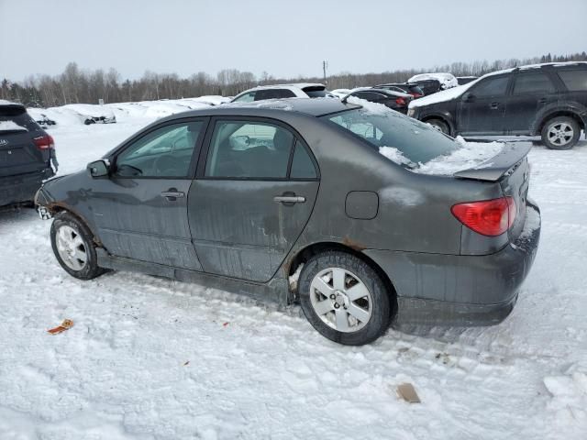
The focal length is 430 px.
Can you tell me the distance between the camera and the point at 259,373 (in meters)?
2.78

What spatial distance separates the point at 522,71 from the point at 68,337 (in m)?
9.65

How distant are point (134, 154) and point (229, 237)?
51.9 inches

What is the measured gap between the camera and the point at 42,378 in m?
2.83

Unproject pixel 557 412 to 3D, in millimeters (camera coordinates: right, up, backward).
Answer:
(1386, -1015, -2266)

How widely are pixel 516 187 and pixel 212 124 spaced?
2.22 meters

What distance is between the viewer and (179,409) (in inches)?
98.4

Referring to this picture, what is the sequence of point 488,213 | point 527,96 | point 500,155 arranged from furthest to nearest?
1. point 527,96
2. point 500,155
3. point 488,213

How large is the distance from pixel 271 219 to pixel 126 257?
1720 millimetres

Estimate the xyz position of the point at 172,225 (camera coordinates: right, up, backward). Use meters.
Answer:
(-0.98, -0.04, -3.50)

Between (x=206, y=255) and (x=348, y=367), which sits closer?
(x=348, y=367)

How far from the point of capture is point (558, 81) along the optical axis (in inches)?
344

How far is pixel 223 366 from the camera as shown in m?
2.87

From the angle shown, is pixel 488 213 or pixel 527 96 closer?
pixel 488 213

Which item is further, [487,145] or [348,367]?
[487,145]

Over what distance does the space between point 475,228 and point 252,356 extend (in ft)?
5.46

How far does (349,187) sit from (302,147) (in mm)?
468

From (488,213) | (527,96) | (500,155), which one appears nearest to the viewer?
(488,213)

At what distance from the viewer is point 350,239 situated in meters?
2.75

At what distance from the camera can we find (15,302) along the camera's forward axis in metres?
3.88

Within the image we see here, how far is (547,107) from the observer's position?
8.80m

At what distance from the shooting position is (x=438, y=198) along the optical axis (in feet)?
8.16

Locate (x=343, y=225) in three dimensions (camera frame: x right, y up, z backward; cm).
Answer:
(32, -3, -276)
